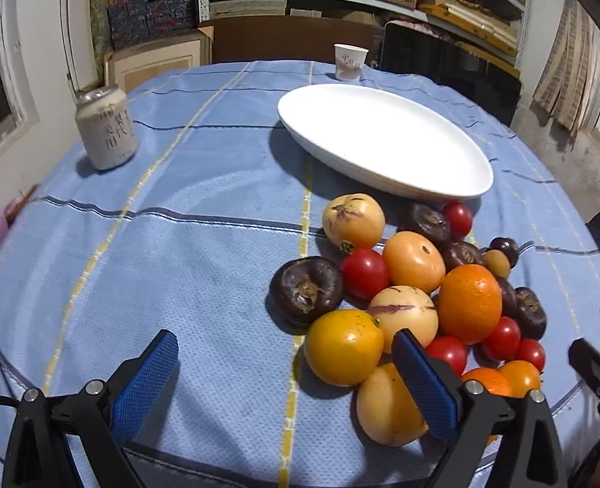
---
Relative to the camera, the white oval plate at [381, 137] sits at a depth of 29.2 cm.
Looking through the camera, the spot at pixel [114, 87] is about 19.3 cm away.
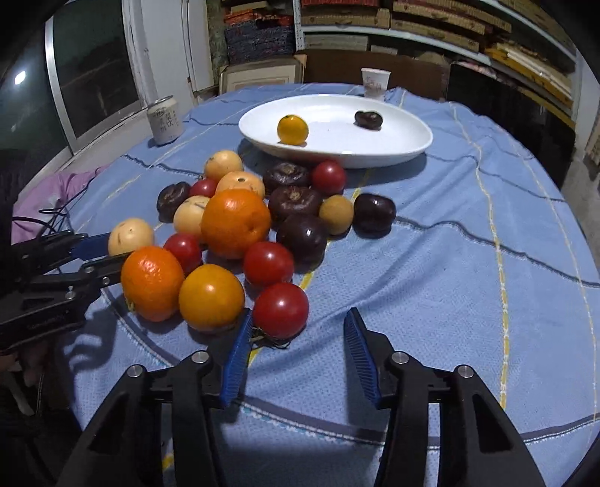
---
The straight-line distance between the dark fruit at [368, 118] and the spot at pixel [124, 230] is 32.7 cm.
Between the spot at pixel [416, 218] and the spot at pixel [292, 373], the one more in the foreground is the spot at pixel [292, 373].
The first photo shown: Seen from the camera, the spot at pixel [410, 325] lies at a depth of 11.9 cm.
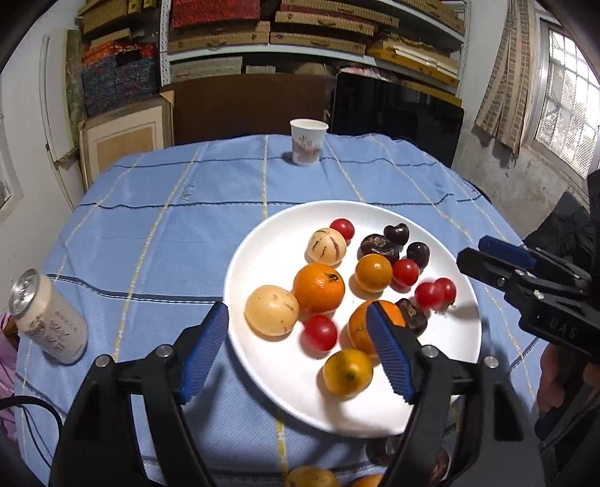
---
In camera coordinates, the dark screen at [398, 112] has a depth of 110.8 cm.
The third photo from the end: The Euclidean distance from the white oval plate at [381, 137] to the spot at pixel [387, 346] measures 25.6 cm.
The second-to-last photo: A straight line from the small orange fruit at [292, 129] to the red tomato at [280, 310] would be 21.6 cm long.
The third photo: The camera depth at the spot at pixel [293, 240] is 25.5 cm.
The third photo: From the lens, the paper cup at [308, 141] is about 39.8 cm away.
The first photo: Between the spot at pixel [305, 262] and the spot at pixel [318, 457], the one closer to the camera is the spot at pixel [318, 457].
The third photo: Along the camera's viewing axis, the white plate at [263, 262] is 22.3 cm out.
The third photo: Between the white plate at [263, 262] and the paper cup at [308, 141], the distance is 28.0 cm.
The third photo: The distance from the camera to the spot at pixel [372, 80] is 96.7 cm.
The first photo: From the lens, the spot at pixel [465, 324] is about 11.7 cm away.
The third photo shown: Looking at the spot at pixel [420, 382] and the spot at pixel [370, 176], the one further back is the spot at pixel [370, 176].
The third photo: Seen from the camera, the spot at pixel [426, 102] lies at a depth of 107.3 cm.
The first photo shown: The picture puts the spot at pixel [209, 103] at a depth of 35.1 cm.
